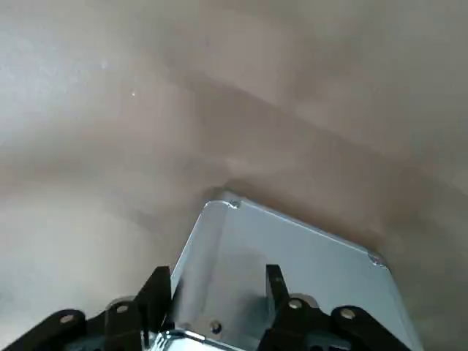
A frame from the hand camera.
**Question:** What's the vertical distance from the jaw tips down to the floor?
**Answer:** The tips are 8.5 centimetres up.

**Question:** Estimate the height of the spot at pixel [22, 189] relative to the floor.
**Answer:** It's 0.0 centimetres up.

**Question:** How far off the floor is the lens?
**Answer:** The camera is at 18.7 centimetres.

